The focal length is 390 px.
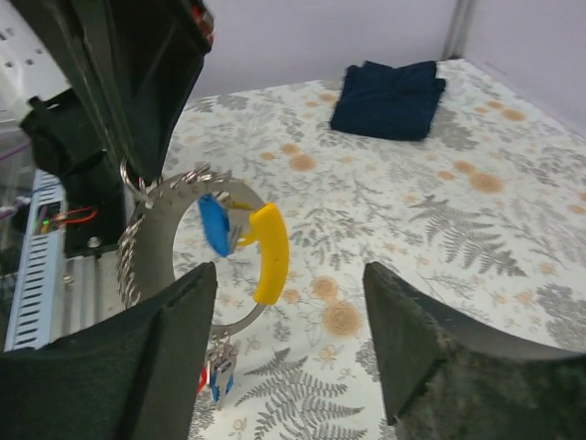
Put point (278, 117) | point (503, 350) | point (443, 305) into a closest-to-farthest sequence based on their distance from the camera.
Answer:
point (503, 350) < point (443, 305) < point (278, 117)

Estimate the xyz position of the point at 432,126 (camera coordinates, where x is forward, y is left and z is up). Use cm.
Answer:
(65.5, -23.5, 15.8)

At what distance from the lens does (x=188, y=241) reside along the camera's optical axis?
47.0 cm

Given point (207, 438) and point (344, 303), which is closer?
point (207, 438)

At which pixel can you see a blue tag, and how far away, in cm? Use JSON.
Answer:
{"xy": [214, 226], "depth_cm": 21.4}

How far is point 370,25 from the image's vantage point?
805 mm

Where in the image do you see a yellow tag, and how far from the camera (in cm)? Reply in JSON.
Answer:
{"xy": [269, 253], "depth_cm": 22.0}

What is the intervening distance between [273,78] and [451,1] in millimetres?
416

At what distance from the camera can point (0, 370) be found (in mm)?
44

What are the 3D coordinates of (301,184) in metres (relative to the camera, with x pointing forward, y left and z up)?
(0.547, -0.012, 0.050)

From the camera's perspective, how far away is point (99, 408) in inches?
2.48

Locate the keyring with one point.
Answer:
(152, 232)

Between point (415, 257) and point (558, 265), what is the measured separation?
0.547 feet

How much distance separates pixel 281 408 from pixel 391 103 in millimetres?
499

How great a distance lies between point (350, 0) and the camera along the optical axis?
75.6cm

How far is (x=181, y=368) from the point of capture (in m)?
0.106

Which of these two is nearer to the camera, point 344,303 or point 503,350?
point 503,350

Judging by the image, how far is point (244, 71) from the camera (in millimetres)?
782

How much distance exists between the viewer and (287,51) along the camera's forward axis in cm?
78.4

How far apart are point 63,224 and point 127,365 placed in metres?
0.485
